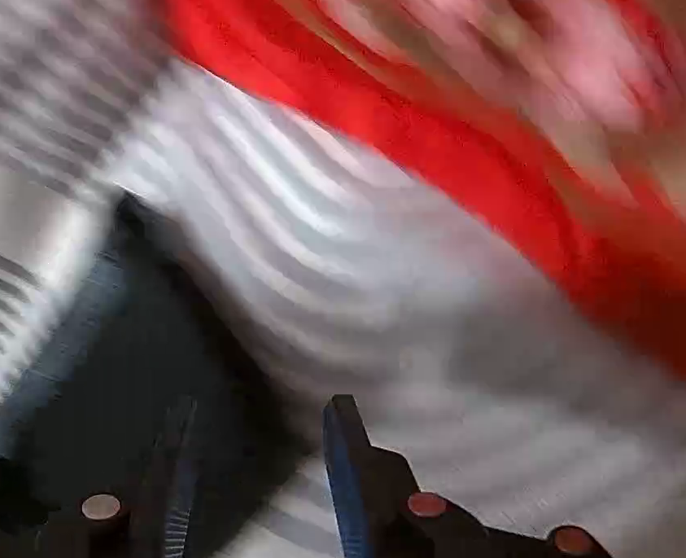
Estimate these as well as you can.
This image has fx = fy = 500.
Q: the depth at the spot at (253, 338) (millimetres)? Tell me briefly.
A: That's 191 mm.
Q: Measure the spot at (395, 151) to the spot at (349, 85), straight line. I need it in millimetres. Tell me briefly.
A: About 31 mm.
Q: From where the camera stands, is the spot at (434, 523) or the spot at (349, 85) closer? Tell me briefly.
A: That would be the spot at (434, 523).
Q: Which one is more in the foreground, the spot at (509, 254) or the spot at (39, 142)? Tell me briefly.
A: It's the spot at (509, 254).
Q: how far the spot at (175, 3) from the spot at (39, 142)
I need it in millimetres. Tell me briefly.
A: 105 mm
